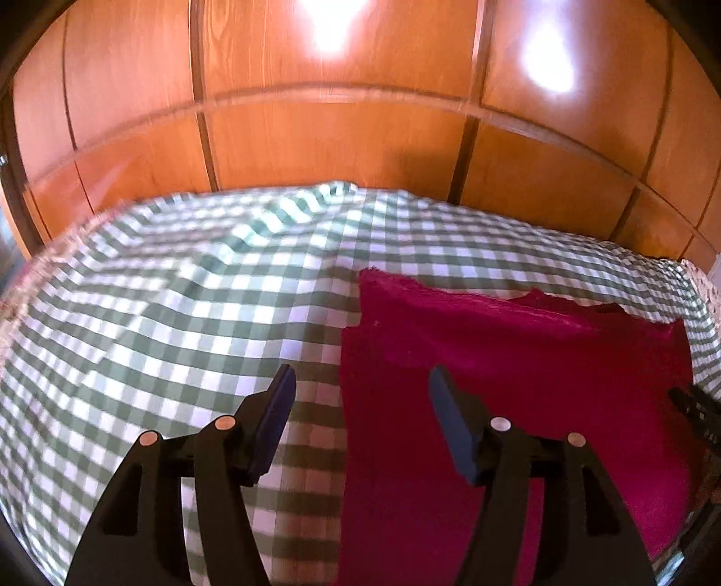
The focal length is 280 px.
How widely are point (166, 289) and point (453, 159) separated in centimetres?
39.0

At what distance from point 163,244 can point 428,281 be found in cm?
30.3

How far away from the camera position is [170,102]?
268mm

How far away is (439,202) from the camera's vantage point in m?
0.365

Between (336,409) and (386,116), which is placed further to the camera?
(386,116)

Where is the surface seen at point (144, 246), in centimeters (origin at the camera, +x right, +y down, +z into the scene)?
(-26.8, -7.1, 26.5)

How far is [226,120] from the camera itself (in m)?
0.310

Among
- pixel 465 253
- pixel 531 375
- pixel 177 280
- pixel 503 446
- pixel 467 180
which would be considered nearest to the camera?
pixel 503 446

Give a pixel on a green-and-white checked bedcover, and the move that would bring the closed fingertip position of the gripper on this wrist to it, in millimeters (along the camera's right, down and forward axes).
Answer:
(180, 316), offset (-149, -24, 67)

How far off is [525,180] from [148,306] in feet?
1.667

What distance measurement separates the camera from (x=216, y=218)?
30.7 centimetres

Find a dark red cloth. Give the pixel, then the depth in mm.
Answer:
(518,383), 153 mm

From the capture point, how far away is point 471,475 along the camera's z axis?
0.205 feet

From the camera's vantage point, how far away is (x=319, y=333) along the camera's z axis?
0.651 feet

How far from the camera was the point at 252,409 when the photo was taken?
8.2cm

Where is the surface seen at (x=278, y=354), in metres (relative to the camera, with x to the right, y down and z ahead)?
(-0.057, 0.036, 0.187)

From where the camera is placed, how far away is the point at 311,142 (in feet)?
1.129

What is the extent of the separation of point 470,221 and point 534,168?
0.167 meters

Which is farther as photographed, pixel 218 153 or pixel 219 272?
pixel 218 153
